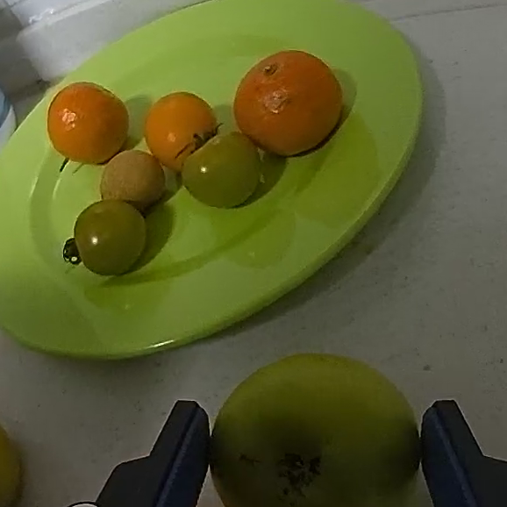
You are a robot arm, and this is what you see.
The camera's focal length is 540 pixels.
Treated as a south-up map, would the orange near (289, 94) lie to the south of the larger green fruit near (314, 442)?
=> Yes
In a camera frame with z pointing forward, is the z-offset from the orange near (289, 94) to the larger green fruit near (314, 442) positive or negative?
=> Negative
